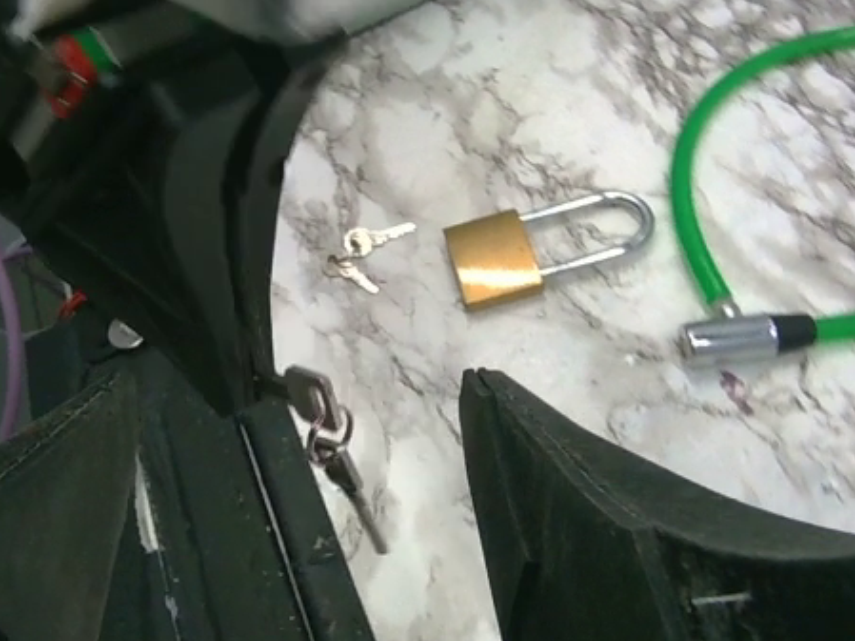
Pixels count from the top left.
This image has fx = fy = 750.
> Which side of the key at x=360, y=242 is the brass padlock not on, left or right?
Left
> Does nudging the key at x=360, y=242 on its right side, as the camera sees it, move it farther or closer, relative to the brass padlock?
Farther
